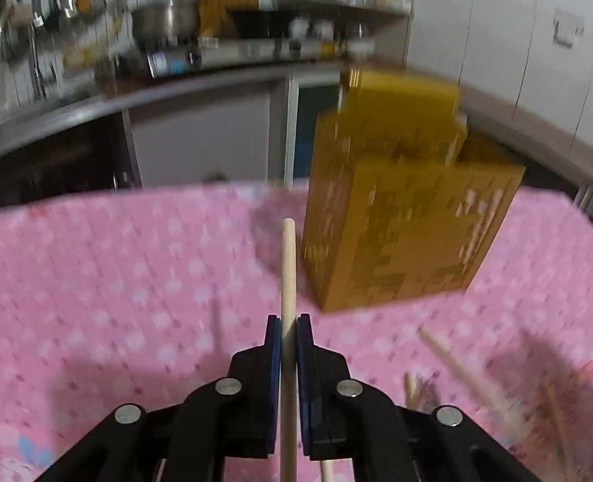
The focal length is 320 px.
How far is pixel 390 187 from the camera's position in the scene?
0.182 m

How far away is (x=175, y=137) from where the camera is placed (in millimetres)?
944

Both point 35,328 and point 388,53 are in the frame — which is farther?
point 388,53

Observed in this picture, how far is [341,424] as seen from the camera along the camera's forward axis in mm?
65

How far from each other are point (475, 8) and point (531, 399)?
5.564 feet

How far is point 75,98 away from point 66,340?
925mm

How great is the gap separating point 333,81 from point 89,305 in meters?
1.250

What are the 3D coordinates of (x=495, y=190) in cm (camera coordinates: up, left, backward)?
(3.7, -14.7, -20.4)

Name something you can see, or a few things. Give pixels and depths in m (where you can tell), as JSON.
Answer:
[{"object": "kitchen counter", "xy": [184, 80], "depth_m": 0.811}, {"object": "pink flowered tablecloth", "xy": [105, 289], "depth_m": 0.240}, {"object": "yellow perforated utensil holder", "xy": [397, 205], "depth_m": 0.192}, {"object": "wooden chopstick", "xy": [288, 268]}]

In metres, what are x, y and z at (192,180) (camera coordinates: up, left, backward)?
(0.215, 0.363, -1.083)

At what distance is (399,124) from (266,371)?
8.72 inches

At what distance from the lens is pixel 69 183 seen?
0.786 meters

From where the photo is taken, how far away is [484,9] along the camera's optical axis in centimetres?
105.1

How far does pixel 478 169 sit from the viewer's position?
7.40 inches

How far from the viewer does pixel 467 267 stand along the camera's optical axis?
0.845ft

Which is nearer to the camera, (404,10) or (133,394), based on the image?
(133,394)

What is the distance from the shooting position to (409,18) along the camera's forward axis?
1.366 m

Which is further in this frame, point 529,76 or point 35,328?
point 529,76
